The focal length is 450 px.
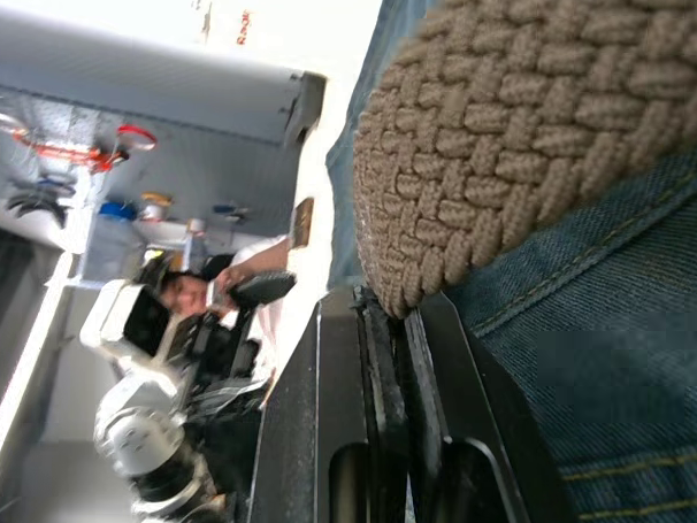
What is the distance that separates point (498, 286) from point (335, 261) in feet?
0.896

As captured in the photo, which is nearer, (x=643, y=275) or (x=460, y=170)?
(x=460, y=170)

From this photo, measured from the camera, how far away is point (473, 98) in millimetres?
61

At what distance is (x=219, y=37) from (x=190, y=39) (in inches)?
1.73

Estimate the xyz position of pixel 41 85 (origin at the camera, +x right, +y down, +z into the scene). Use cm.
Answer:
(-60.1, -34.5, 87.3)

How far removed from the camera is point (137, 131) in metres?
0.974

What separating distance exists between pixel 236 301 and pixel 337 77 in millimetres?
422

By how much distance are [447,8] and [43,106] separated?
1.112 m

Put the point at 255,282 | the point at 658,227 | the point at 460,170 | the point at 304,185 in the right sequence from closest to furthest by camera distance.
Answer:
the point at 460,170 < the point at 658,227 < the point at 255,282 < the point at 304,185

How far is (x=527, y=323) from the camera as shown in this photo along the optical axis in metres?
0.136

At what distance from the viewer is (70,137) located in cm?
101.5

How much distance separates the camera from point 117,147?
41.02 inches

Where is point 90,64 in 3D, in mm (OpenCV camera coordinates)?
(-481, -366, 827)

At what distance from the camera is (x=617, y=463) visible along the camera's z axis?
100 millimetres

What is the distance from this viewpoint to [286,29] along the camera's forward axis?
62.6 centimetres

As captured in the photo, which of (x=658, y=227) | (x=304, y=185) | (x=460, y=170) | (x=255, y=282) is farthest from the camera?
(x=304, y=185)

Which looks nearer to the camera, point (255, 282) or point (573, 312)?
point (573, 312)

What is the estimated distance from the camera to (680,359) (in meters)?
0.091

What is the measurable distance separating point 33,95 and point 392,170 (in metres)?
1.099

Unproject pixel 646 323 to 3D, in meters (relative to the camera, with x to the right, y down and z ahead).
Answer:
(0.067, 0.014, 0.100)

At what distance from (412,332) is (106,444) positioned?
376mm

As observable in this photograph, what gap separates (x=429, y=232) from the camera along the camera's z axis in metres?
0.067

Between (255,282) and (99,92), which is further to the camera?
(99,92)
